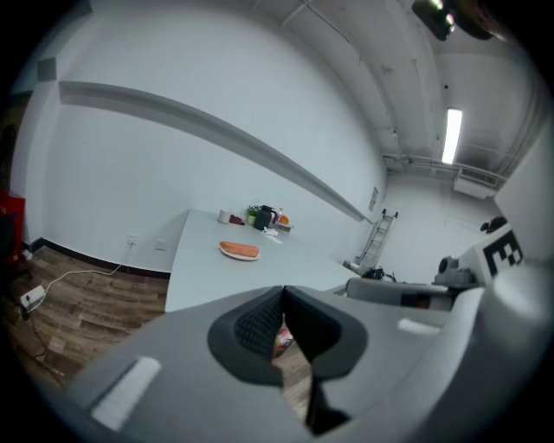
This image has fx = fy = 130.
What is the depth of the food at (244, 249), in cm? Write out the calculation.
Actual span ≈ 15.8 cm
Opposite edges: (220, 246), (258, 252)
Span in pixels = √((258 - 220)² + (252 - 246)²) = 38 px
Distance = focal length · actual span / span in pixels = 130 · 15.8 / 38 = 54.1 cm
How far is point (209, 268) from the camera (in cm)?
36.9
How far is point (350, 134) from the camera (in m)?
1.546
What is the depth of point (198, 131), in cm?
79.1
